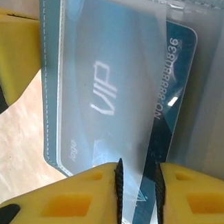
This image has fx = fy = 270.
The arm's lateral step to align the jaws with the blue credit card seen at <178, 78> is 1.1 cm right.
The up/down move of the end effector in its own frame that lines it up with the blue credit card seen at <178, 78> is 3.6 cm up.
